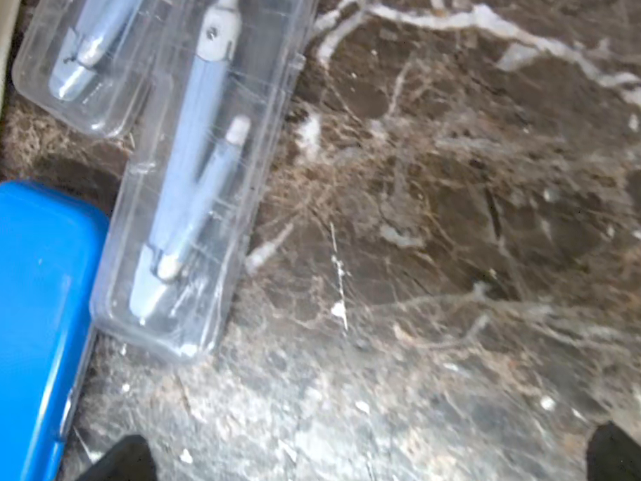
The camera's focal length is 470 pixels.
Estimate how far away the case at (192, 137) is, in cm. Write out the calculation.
Physical span ≈ 4.9 cm
Opposite edges: (139, 122), (271, 159)
Span in pixels = √((271 - 139)² + (159 - 122)²) = 137 px
Depth = focal length × physical span / span in pixels = 470 × 4.9 / 137 = 16.8 cm
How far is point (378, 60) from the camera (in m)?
0.164
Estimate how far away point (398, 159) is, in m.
0.162
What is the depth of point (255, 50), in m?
0.160
